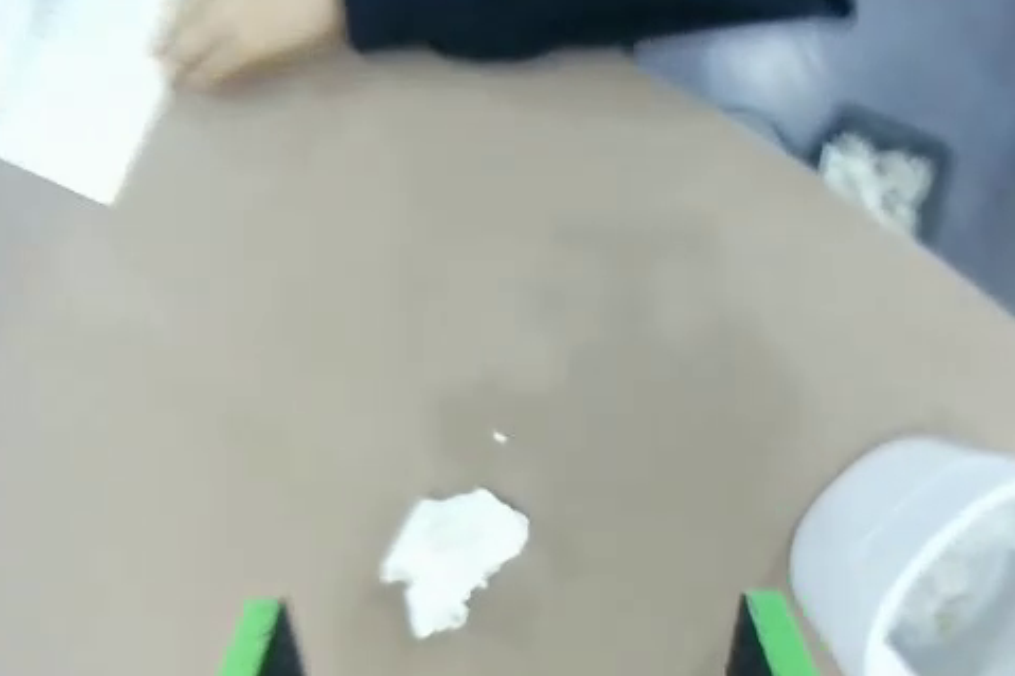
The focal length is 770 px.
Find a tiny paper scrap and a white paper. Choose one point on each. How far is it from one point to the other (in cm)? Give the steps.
Tiny paper scrap: pixel (452, 541), depth ≈ 42.1 cm
White paper: pixel (34, 68), depth ≈ 38.9 cm
Offset in the image plane ≈ 43.2 cm
Depth offset = 42.1 - 38.9 = 3.2 cm
Straight-line distance = √(offset in the image plane² + depth offset²) = √(43.2² + 3.2²) = 43.3 cm
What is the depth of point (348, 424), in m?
0.415
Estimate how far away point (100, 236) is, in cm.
40.4
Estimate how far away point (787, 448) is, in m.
0.413
